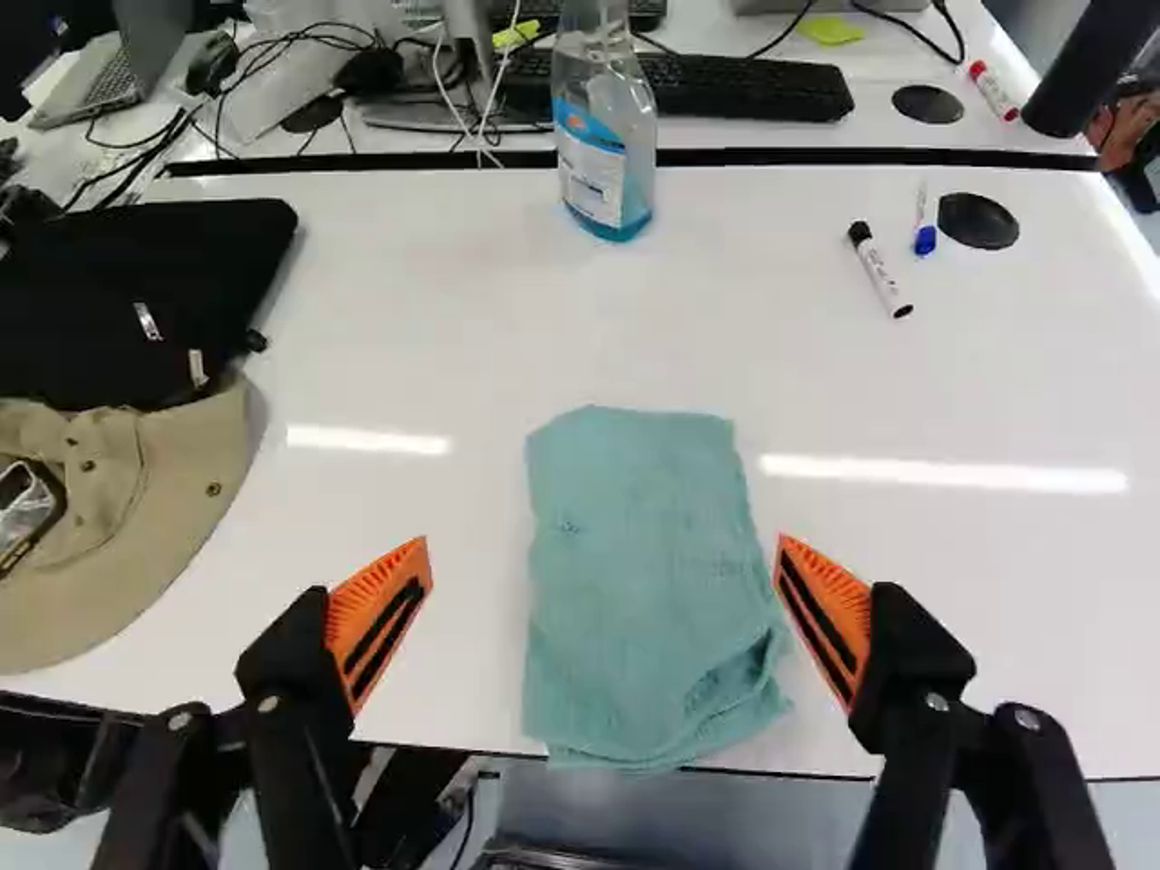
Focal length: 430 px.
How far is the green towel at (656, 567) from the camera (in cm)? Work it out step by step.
Actual span: about 23.2 cm
Edges: (656, 412), (656, 769)
Apparent span = 769 - 412 = 357 px
Depth = focal length * actual span / apparent span = 430 * 23.2 / 357 = 27.9 cm
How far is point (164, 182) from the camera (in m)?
0.545
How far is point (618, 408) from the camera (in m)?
0.341
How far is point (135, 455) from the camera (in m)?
0.350
